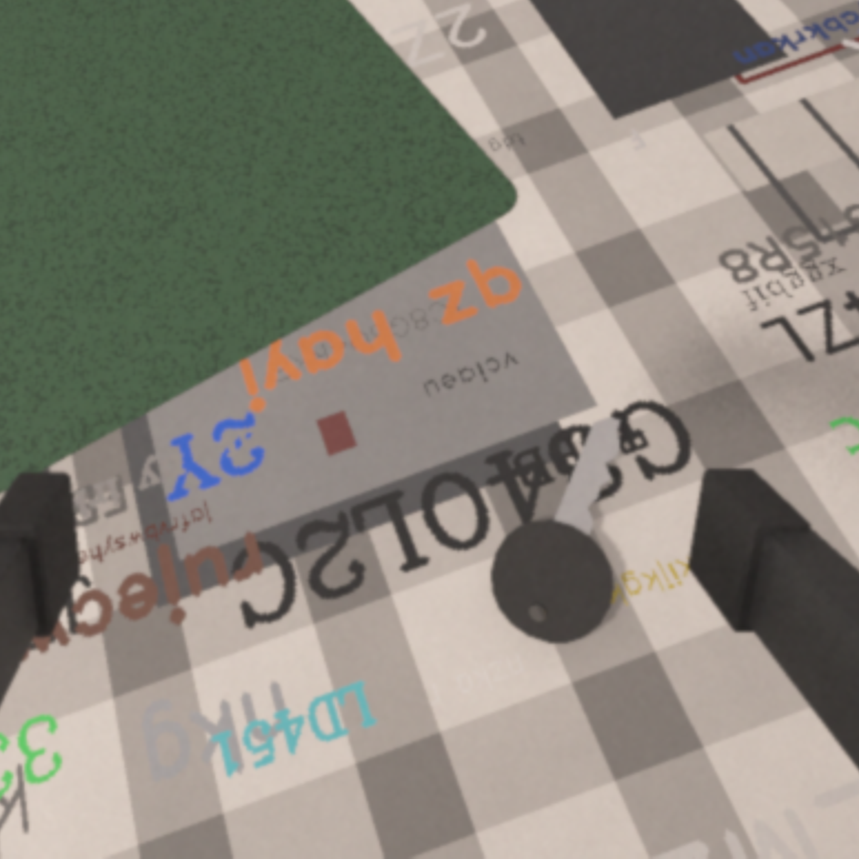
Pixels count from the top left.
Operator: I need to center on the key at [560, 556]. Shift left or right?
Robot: right
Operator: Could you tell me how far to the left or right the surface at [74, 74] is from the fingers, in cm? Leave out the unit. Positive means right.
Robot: -10.0
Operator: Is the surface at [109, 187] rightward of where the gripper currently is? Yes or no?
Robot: No
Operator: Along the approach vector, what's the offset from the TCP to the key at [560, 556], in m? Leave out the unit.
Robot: 0.062
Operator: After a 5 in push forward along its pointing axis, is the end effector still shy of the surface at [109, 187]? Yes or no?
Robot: Yes
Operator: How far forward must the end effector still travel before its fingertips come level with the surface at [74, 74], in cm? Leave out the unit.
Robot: 21.6
